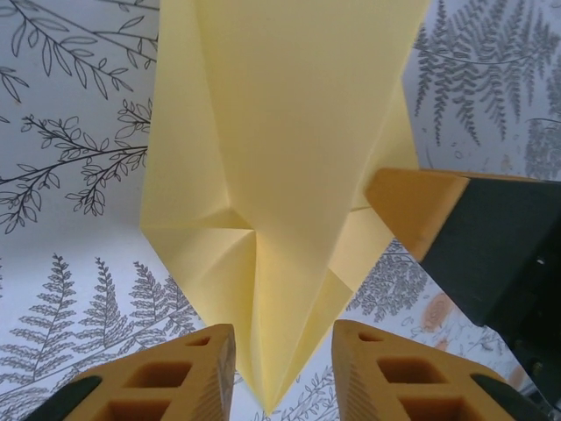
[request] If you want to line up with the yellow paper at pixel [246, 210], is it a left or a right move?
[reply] left
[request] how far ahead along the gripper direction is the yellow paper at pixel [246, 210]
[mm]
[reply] 52
